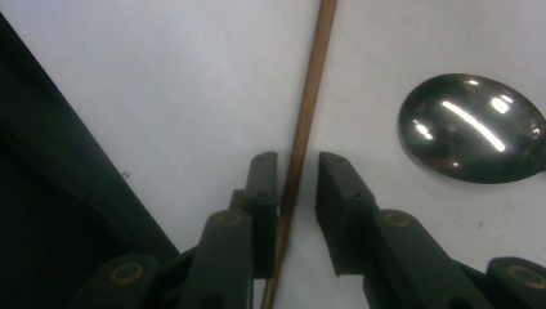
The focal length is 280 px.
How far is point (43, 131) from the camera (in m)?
0.142
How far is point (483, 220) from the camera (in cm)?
10.8
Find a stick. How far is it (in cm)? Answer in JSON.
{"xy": [316, 58], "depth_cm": 10.3}
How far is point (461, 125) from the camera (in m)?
0.103
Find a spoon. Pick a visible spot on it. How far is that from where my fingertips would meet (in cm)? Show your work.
Where the fingertips would meet: pixel (294, 176), depth ≈ 11.2 cm
Spoon: pixel (473, 125), depth ≈ 10.3 cm
Ahead = object depth - fingertip depth = 10.3 - 11.2 = -0.9 cm
Right of the fingertips ≈ 6.6 cm
Down from the fingertips ≈ -1.9 cm
Straight-line distance = √(ahead² + right² + down²) = √((-0.9)² + 6.6² + (-1.9)²) = 6.9 cm
